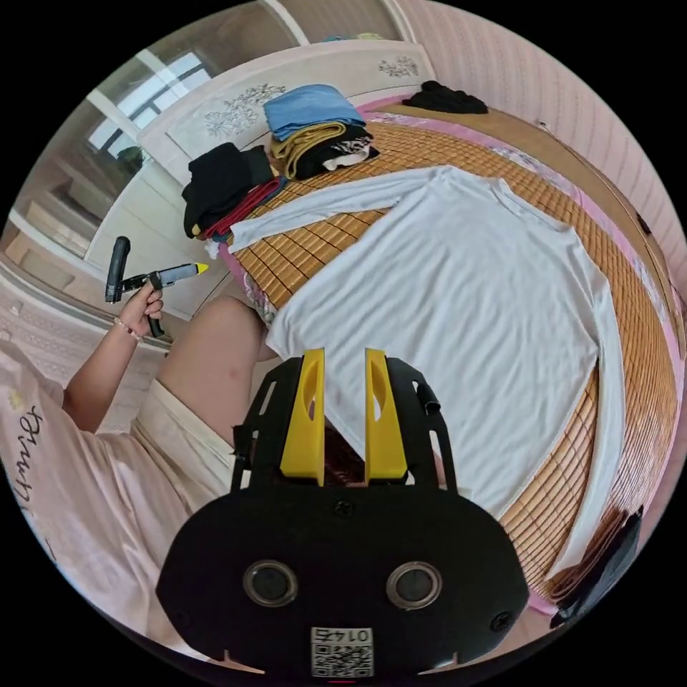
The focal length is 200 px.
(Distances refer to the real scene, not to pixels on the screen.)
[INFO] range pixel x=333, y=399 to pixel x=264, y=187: 492 mm.
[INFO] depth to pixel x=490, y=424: 186 mm.
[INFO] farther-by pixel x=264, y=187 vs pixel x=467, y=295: 130 mm.
